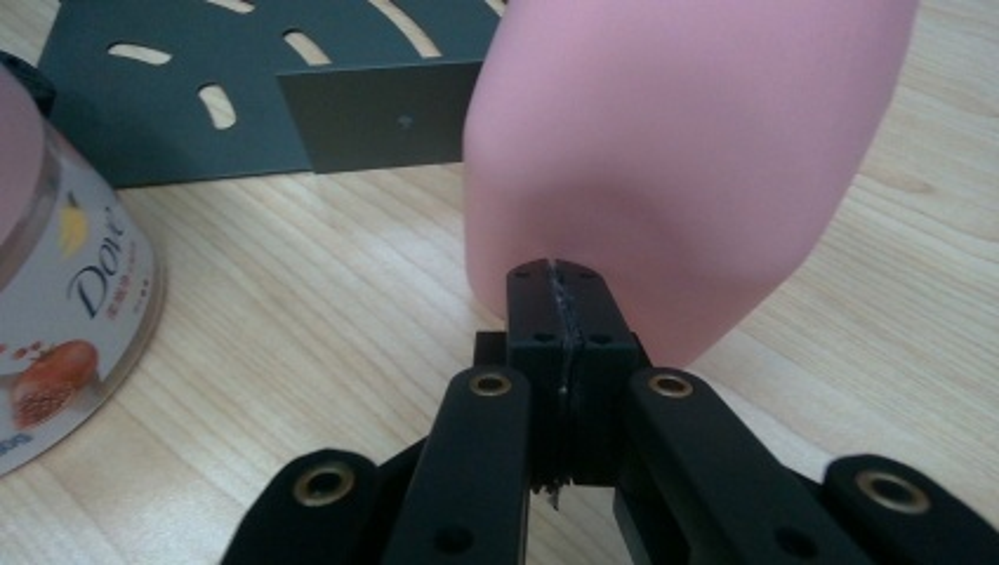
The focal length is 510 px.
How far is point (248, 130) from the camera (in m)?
0.178
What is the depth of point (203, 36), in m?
0.203
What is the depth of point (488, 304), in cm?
14.8
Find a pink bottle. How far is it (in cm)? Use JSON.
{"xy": [675, 116], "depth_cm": 8.2}
